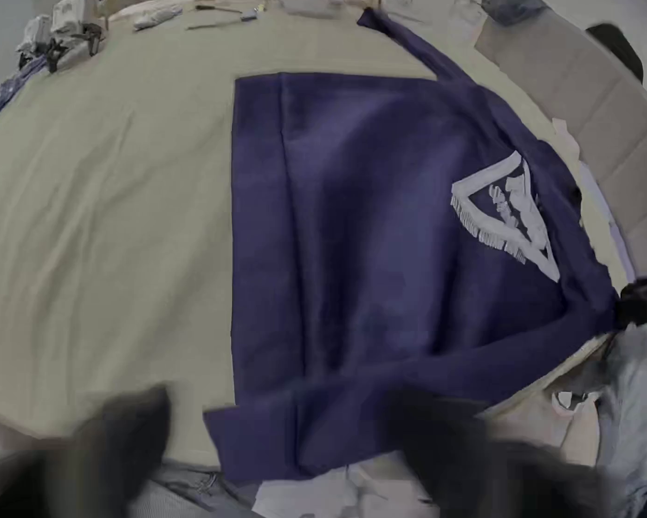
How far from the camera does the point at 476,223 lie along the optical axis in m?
0.241

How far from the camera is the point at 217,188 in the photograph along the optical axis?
0.680 ft

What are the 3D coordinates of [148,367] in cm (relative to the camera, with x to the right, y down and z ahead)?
(-11.5, 7.2, 13.9)

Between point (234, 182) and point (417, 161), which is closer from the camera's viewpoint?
point (234, 182)

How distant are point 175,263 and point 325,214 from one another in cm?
12.2

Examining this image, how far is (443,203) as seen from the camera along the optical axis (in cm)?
23.8

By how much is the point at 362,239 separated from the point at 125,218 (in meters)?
0.200

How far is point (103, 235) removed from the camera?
168 millimetres

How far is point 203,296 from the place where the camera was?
170 millimetres

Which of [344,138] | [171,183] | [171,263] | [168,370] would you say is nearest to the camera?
[168,370]

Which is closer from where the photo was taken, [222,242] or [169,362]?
[169,362]

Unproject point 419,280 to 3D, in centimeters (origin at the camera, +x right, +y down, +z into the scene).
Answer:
(7.7, 1.6, 20.3)

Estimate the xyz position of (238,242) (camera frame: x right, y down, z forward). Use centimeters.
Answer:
(-6.3, -1.3, 19.1)

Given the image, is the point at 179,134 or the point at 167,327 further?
the point at 179,134

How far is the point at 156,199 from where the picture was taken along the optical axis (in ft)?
0.628

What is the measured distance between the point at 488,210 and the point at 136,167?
364 mm

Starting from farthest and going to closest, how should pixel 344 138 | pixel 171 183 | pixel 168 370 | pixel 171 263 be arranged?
1. pixel 344 138
2. pixel 171 183
3. pixel 171 263
4. pixel 168 370

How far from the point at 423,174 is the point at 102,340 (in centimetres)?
31.3

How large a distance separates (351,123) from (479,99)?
244 mm

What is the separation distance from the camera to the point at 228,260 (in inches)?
7.23

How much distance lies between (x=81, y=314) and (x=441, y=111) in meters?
0.440

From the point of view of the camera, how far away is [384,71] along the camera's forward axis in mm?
372

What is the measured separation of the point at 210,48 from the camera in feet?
1.081
